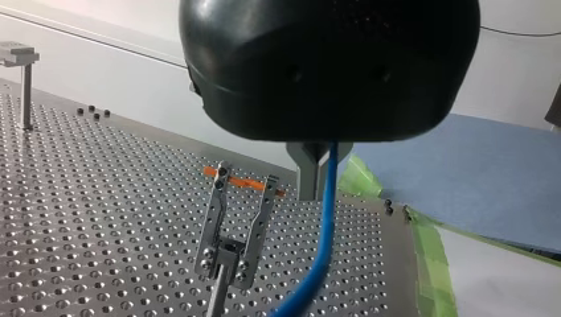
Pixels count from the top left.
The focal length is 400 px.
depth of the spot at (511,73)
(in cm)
Looks like 115.6 centimeters.
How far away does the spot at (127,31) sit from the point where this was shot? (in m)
Depth: 1.310 meters.
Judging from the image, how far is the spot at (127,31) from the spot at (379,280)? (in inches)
About 47.7 inches.
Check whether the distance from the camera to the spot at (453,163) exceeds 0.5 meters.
yes
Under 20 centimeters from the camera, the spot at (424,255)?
no
